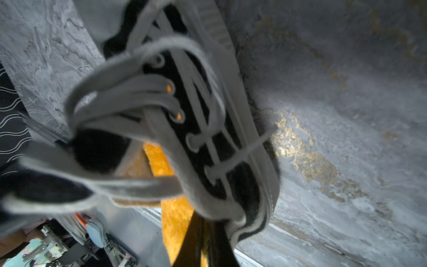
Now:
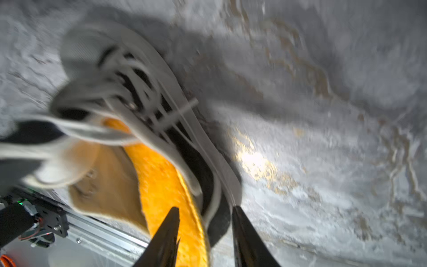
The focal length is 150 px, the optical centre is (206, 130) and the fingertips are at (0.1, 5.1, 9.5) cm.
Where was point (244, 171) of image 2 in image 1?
[293, 169]
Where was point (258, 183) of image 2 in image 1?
[309, 184]
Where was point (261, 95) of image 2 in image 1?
[344, 81]
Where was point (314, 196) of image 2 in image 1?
[383, 212]
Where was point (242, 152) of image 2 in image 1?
[296, 148]
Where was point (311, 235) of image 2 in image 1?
[364, 249]
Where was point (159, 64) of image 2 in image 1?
[216, 30]
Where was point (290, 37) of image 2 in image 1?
out of view
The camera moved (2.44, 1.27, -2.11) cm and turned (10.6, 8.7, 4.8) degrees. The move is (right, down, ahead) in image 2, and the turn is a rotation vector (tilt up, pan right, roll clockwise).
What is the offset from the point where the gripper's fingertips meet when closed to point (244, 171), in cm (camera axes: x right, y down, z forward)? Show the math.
In image 1: (293, 169)
Lens distortion: small
Corrected for the turn = (293, 169) rotated by (-10.6, -8.7, -4.8) degrees = (273, 190)
Disparity in x = 273 - 244 = 29 px
Pixels from centre = 273 - 206 = 67 px
Depth = (focal length * move right - pixels from centre * move ahead) / disparity = (150 * 2.44 - 67 * (-2.11)) / 29 = (366 - (-141.37)) / 29 = 507.37 / 29 = 17.5 cm
Right of the camera: about 4.4 cm
Down from the camera: about 4.5 cm
From the fingertips = (right, down, depth) - fingertips = (4.4, 4.5, 17.5) - (0.1, 5.1, 9.5) = (4.3, -0.6, 8.0) cm
Would closing now pinch that exact spot? no
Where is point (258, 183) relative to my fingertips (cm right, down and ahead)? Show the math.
In image 1: (309, 184)
Lens distortion: small
Corrected for the turn = (309, 184) rotated by (-10.6, -8.7, -4.8) degrees = (290, 203)
Disparity in x = 290 - 258 = 32 px
Pixels from centre = 290 - 206 = 84 px
Depth = (focal length * move right - pixels from centre * move ahead) / disparity = (150 * 2.44 - 84 * (-2.11)) / 32 = (366 - (-177.24)) / 32 = 543.24 / 32 = 17.0 cm
Right of the camera: about 5.9 cm
Down from the camera: about 5.6 cm
From the fingertips = (right, down, depth) - fingertips = (5.9, 5.6, 17.0) - (0.1, 5.1, 9.5) = (5.8, 0.5, 7.5) cm
Would closing now pinch that exact spot? no
